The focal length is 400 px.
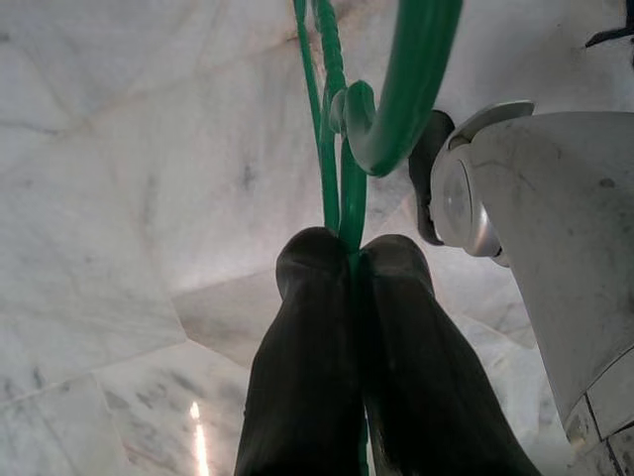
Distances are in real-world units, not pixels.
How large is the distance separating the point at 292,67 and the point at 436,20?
55.0 centimetres

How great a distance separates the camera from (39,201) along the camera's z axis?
674 mm

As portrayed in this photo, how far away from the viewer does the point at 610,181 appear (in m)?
0.14

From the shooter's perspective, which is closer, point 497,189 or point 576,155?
point 576,155

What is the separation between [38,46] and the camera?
1.931 feet

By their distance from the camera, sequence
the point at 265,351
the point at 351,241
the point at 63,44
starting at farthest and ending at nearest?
the point at 63,44, the point at 351,241, the point at 265,351

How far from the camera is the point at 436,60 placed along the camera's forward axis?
66 millimetres

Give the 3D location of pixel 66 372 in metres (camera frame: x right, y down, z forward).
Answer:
(-0.484, 0.254, 0.771)

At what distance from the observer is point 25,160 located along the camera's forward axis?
65.4 cm

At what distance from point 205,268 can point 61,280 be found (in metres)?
0.28

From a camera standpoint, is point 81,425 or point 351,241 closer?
point 351,241

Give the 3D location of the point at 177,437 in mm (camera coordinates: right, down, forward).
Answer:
(-274, 386, 784)

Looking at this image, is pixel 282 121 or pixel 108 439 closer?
pixel 282 121

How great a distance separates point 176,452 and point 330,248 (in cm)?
87.1

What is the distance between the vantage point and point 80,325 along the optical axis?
736 millimetres

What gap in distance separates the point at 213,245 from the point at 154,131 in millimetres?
197

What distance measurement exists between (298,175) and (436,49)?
0.55 m

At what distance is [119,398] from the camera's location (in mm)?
774

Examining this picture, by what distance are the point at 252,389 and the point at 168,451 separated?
88.1 centimetres

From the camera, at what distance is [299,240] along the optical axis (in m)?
0.09

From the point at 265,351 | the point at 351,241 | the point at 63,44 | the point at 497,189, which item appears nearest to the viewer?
the point at 265,351

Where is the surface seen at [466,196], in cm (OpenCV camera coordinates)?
(10.6, -3.1, 28.5)

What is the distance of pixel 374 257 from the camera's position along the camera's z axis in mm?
87
